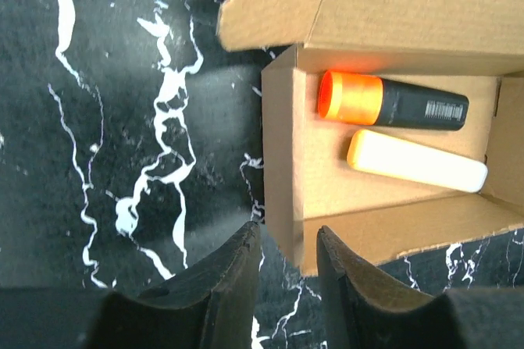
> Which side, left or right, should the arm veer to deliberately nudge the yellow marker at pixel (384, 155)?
right
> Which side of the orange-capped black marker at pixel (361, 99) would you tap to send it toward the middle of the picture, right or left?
right
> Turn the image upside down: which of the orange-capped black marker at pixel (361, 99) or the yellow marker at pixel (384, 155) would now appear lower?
the orange-capped black marker
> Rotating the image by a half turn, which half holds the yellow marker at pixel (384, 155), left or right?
left
